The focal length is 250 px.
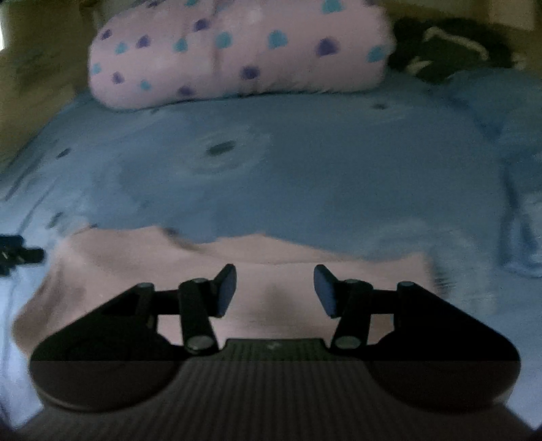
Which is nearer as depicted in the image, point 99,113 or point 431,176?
point 431,176

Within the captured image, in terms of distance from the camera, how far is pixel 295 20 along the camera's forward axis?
0.410 meters

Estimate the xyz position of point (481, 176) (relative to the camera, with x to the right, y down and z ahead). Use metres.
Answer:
(0.329, -0.056, 0.299)

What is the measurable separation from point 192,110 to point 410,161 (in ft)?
1.743

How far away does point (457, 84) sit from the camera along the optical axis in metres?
0.484

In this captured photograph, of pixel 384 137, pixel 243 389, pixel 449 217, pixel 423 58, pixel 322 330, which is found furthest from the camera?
pixel 423 58

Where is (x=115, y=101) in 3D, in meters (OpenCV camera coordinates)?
(-0.516, -0.356, 0.639)

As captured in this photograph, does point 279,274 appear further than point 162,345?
Yes

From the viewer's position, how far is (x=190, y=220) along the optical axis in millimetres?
321

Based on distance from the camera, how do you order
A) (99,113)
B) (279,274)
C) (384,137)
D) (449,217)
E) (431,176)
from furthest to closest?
(99,113), (384,137), (431,176), (449,217), (279,274)

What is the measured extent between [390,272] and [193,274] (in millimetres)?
200

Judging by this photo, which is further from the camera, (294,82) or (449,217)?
(294,82)

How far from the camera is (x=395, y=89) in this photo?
571 mm

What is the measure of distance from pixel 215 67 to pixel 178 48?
0.114m

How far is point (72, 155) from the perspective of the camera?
564 mm

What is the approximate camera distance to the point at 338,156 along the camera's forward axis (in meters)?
0.379

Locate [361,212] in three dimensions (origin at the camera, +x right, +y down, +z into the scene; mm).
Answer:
(103, 1, 290)

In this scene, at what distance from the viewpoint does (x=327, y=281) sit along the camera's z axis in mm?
111

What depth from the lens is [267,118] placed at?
1.662ft

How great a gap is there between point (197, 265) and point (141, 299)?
0.608 feet

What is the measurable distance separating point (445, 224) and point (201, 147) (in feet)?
1.391

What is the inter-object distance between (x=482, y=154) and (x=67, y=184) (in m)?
0.889

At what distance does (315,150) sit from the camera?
0.398 metres
